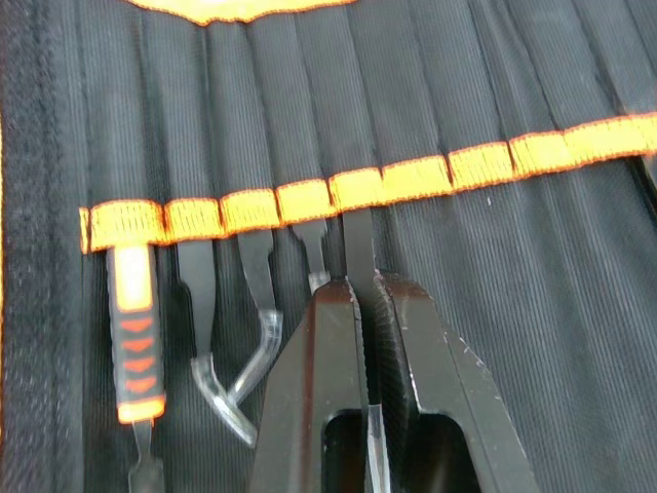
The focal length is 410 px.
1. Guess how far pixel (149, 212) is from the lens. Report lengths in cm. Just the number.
10.1
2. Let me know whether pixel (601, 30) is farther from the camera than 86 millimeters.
yep
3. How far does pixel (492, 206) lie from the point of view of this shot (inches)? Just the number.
4.2
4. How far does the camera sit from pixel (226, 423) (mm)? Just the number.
96
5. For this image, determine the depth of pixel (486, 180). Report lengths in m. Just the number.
0.107
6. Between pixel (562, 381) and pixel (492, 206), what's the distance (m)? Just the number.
0.047
